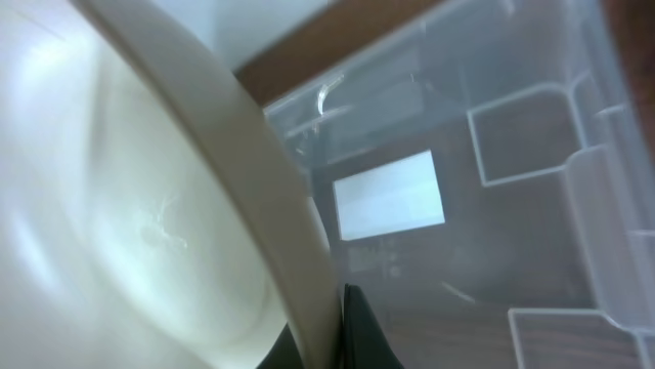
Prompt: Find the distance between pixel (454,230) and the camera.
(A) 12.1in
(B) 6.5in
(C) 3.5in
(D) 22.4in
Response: (A)

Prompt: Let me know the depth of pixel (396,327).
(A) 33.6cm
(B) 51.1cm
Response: (A)

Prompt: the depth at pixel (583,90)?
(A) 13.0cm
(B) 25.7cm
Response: (B)

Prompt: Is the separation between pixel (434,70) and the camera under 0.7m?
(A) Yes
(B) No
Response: (A)

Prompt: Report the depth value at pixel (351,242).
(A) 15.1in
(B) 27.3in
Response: (A)

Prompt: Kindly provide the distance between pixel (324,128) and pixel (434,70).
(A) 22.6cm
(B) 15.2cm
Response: (B)

